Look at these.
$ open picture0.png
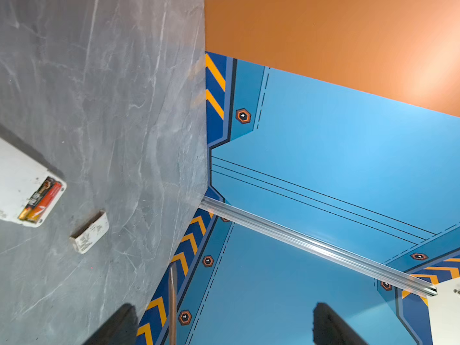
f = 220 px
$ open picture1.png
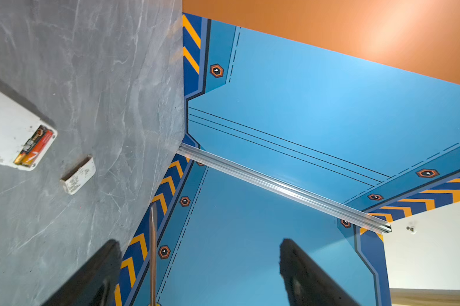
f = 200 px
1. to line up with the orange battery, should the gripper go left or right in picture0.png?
Left.
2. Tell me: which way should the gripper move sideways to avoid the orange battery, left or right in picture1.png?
Right.
